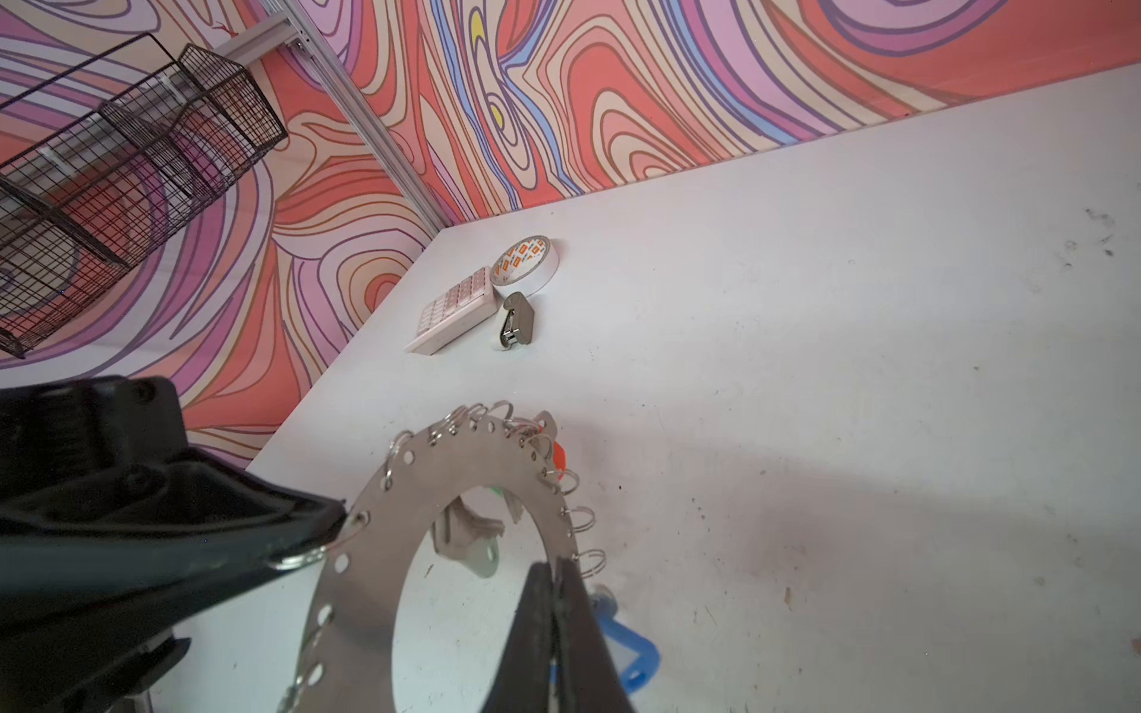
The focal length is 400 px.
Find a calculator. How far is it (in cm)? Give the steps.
Pixel: (461, 308)
Endpoints: (408, 344), (492, 287)
Size in pixels = sqrt((492 - 408)^2 + (344 - 287)^2) = 102 px
True size: about 12.2 cm
Depth = focal length * true size / size in pixels = 400 * 12.2 / 102 = 47.8 cm
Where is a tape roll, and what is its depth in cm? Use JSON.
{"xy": [525, 273], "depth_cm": 48.5}
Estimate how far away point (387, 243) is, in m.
0.79
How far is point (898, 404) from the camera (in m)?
0.23
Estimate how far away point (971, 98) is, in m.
0.36
